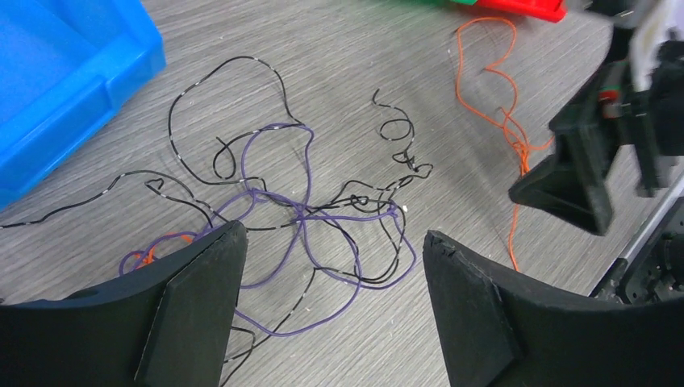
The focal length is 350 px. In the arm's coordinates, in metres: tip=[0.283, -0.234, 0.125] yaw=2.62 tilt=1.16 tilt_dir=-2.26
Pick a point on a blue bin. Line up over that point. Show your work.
Blue bin: pixel (81, 48)
Spot straight below the gripper: (282, 257)
Offset right in the picture: about -0.139 m
Offset up in the picture: about 0.130 m
Picture right, in the arm's axes = (cos(yaw), sin(yaw)) = (cos(2.62), sin(2.62)) = (-0.867, 0.498)
Picture up, in the arm's axes = (-sin(yaw), cos(yaw)) = (-0.498, -0.867)
Move = offset right * picture right + offset up * picture up = -0.139 * (-0.867, 0.498) + 0.130 * (-0.498, -0.867) = (0.056, -0.182) m
Target = tip + move = (0.283, -0.234) + (0.056, -0.182) = (0.339, -0.416) m
Length of the move = sqrt(0.056^2 + (-0.182)^2) = 0.190 m
Lined up before moving (within 0.02 m)? 0.190 >= 0.02, so no
